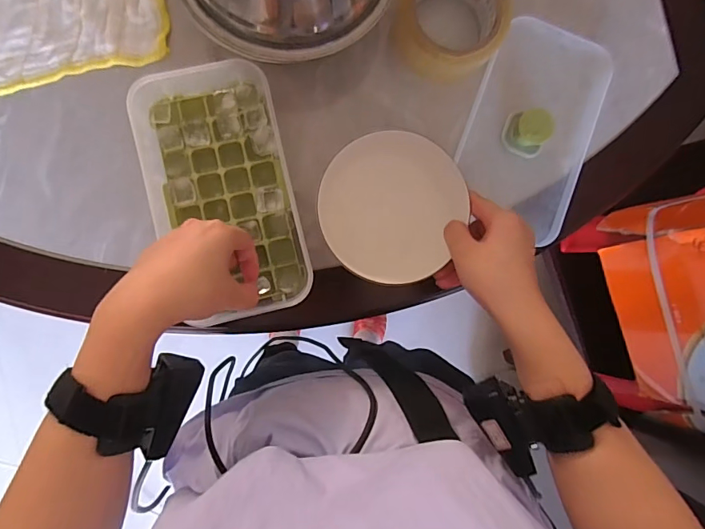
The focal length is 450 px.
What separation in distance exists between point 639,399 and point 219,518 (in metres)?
0.71

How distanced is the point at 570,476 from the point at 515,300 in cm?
12.3

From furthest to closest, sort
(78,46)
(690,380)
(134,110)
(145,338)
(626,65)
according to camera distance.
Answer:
(690,380) > (626,65) > (78,46) > (134,110) > (145,338)

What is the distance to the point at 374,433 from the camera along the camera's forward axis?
34.4 cm

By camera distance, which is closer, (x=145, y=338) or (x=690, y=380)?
(x=145, y=338)

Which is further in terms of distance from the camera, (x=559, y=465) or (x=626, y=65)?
(x=626, y=65)

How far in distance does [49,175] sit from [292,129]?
9.19 inches

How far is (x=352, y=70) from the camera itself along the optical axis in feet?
1.42

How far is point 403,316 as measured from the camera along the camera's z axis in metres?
1.19

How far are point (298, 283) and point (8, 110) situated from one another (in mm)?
319

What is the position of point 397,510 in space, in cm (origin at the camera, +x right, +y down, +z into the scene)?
(2.2, 12.0, 22.7)

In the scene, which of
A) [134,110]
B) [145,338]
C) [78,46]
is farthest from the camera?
[78,46]

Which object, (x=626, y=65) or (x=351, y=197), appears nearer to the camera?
(x=351, y=197)

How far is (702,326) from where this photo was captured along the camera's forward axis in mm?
595

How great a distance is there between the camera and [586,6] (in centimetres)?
46.1

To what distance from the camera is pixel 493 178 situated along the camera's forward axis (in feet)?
1.46

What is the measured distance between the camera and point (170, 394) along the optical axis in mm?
325

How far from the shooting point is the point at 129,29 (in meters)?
0.41

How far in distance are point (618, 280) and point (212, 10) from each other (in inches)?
26.54

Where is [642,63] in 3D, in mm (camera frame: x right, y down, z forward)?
(307, -214, 468)

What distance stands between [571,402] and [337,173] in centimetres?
24.0

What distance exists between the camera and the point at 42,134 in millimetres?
412

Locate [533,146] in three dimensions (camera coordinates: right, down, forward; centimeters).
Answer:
(18.3, -12.0, 44.9)
